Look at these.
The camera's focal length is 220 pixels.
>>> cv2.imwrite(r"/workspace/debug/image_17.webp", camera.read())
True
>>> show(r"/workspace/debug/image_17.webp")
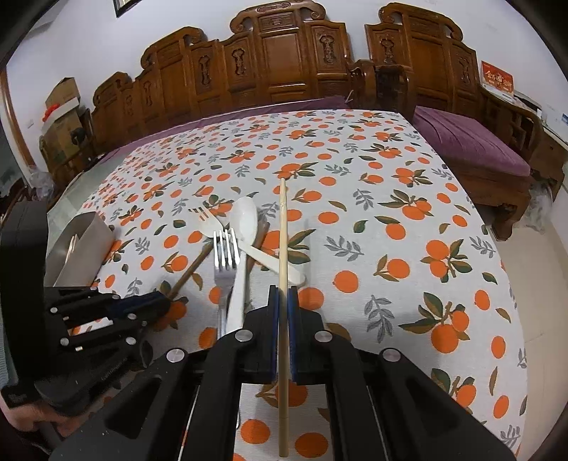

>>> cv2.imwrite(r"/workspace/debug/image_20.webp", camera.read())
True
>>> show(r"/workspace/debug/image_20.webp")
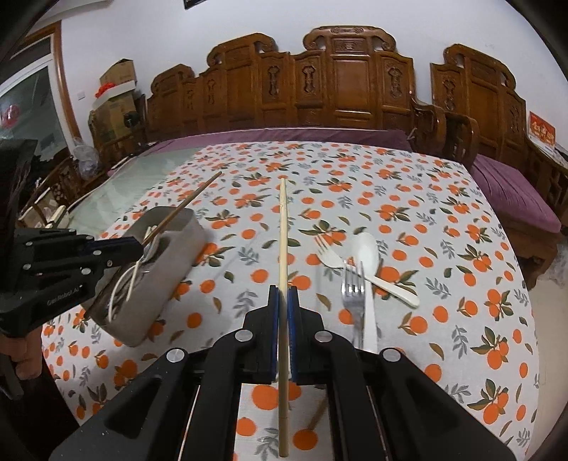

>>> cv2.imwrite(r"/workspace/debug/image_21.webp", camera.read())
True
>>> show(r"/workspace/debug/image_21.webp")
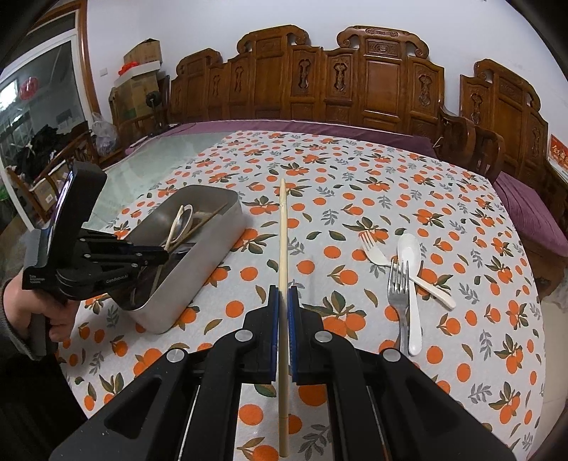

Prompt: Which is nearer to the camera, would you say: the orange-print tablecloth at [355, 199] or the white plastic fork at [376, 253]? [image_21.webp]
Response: the white plastic fork

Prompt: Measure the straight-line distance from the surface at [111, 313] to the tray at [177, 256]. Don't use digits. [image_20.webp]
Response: fourteen centimetres

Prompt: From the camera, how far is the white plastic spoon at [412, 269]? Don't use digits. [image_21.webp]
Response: twenty-three centimetres

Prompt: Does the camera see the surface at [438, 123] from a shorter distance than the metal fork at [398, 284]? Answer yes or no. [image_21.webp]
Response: no

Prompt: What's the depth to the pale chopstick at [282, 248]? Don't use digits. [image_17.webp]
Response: fourteen centimetres

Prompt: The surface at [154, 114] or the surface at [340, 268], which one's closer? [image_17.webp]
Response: the surface at [340, 268]

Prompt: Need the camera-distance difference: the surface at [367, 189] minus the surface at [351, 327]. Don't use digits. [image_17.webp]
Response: ten centimetres

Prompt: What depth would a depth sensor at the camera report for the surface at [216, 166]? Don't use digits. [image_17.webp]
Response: thirty-five centimetres

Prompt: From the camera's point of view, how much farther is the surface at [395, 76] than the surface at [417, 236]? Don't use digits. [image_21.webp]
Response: fifty-three centimetres

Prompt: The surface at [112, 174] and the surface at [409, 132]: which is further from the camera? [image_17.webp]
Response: the surface at [112, 174]

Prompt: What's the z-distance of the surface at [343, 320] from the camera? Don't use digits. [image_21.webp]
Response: twenty centimetres

